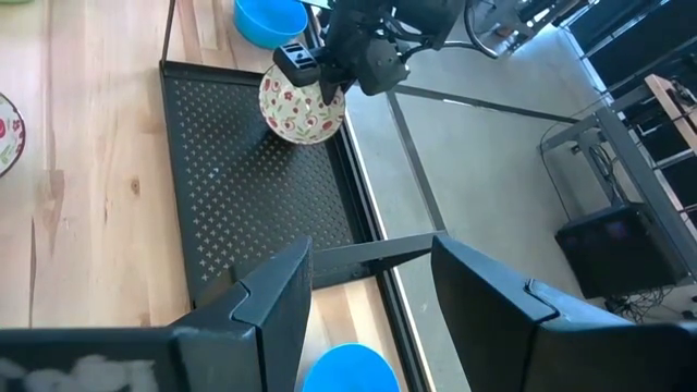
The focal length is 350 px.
(1) Please verify whether the lens is less than 2.3 m from the surface at column 607, row 61.
Solution: no
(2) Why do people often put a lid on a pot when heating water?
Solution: A lid keeps the heat in, so the water boils faster.
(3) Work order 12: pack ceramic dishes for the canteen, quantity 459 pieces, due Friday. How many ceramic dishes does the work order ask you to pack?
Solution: 459 pieces
(4) Say the depth of the blue bowl seen at column 349, row 374. Round it.
Solution: 0.4 m
(5) Let me check the distance from the surface at column 509, row 63 to the surface at column 74, row 282. Round it.
Solution: 3.7 m
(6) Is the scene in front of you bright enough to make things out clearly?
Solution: Yes, the scene is brightly lit and easy to make out.
(7) How far off is the blue bowl seen at column 349, row 374 from the surface at column 607, row 61? Round it.
Solution: 4.9 m
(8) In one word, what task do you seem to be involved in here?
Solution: Racking
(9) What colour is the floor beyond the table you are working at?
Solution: The floor is grey.
